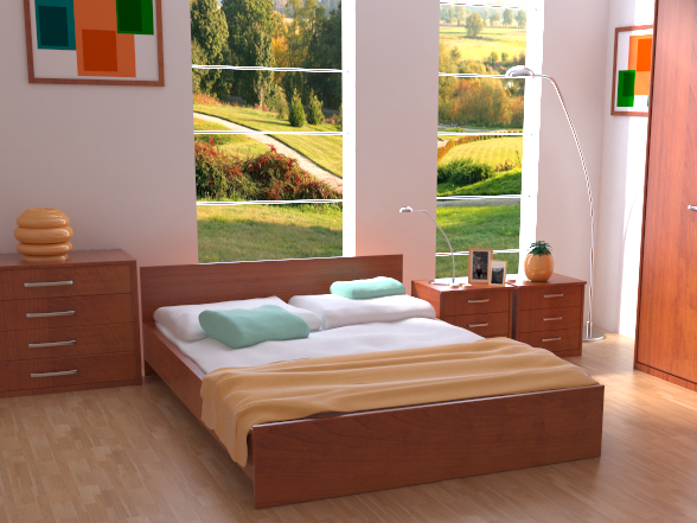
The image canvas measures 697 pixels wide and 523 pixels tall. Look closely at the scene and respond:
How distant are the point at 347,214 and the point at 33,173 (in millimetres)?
1705

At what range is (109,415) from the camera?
474 cm

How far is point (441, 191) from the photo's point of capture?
8216 mm

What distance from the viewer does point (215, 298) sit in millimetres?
5497

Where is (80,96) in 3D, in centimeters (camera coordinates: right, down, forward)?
(-131, -80, 538)

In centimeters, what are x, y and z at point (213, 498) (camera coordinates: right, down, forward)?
(-47, 84, 371)

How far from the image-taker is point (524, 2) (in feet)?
26.4

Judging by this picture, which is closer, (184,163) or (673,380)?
(673,380)

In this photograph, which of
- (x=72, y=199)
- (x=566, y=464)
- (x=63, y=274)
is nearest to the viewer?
(x=566, y=464)

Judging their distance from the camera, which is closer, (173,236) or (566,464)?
(566,464)

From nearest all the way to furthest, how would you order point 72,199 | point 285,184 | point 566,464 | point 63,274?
point 566,464
point 63,274
point 72,199
point 285,184

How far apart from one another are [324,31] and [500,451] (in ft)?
15.4

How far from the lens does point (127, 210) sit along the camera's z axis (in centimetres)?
553

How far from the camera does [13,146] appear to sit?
17.4 ft

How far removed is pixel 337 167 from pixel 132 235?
9.11 feet

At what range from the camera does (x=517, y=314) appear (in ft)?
18.5

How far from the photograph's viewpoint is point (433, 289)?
553cm

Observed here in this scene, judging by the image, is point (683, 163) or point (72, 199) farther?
point (72, 199)

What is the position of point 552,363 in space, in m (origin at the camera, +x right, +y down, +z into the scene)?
(0.85, 0.42, 4.29)

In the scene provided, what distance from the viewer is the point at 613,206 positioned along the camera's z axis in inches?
253

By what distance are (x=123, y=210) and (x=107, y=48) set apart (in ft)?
2.63

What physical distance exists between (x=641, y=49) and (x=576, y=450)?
9.69 feet

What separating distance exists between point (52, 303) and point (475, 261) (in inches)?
85.5
